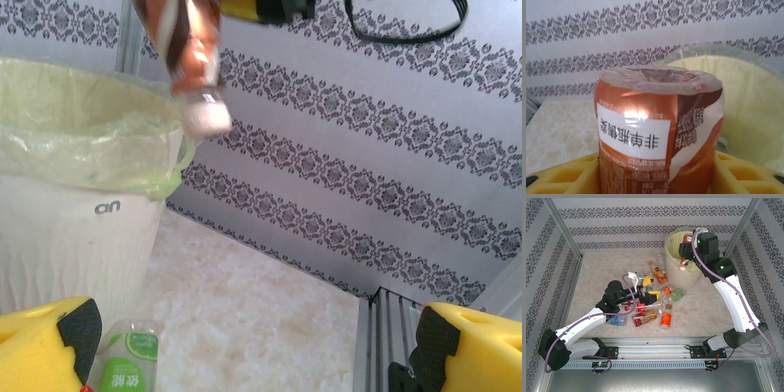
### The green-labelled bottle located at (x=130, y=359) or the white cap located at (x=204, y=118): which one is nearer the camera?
white cap

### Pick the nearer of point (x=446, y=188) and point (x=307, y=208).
point (x=446, y=188)

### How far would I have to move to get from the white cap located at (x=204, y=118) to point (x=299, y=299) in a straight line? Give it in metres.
0.485

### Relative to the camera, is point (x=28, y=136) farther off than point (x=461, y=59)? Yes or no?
no

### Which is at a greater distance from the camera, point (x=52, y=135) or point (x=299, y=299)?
point (x=299, y=299)

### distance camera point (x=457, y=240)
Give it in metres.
0.636

